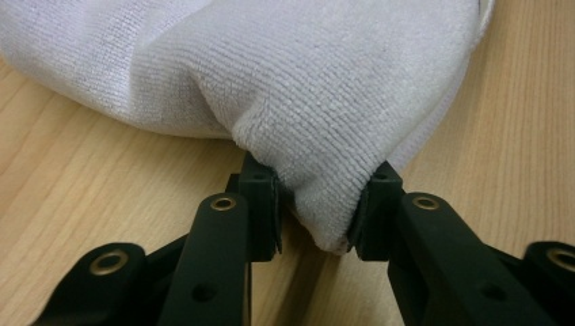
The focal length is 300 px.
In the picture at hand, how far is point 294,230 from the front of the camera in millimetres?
104

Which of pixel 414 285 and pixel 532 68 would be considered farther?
pixel 532 68

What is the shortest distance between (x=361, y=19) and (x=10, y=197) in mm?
134

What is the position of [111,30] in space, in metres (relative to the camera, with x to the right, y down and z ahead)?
(-0.059, -0.044, 0.097)

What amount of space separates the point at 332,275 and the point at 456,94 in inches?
3.85

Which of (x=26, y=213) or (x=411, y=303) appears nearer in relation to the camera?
(x=411, y=303)

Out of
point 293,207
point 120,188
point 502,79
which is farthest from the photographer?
point 502,79

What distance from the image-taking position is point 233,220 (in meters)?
0.066

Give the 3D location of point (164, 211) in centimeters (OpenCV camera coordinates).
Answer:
(-4.4, 1.7, 10.6)

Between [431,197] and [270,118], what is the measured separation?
46 mm

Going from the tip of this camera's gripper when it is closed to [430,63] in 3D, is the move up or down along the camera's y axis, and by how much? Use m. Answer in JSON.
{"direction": "up", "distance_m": 0.030}

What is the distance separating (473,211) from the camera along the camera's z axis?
0.109 meters

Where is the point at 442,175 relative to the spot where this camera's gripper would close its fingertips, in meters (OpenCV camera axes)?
(0.051, 0.003, 0.004)

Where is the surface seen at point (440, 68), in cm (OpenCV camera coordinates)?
(4.3, -2.7, 8.3)

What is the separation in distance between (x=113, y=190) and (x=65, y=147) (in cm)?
2.9

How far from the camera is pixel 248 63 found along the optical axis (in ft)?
0.247

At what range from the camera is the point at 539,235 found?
0.348 ft

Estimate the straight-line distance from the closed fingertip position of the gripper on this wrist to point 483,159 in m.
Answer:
0.070

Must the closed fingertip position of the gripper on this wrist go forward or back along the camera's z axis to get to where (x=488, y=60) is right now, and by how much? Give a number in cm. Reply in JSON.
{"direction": "forward", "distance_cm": 3.2}

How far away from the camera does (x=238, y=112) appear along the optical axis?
0.266 feet

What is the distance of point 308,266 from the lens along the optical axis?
0.100m

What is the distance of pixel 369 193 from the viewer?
75 mm

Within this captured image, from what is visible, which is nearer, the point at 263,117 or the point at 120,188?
the point at 263,117

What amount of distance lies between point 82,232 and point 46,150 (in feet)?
0.130

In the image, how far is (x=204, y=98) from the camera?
0.290ft

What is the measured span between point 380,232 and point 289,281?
0.037m

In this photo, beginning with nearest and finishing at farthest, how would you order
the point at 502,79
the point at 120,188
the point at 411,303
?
the point at 411,303
the point at 120,188
the point at 502,79
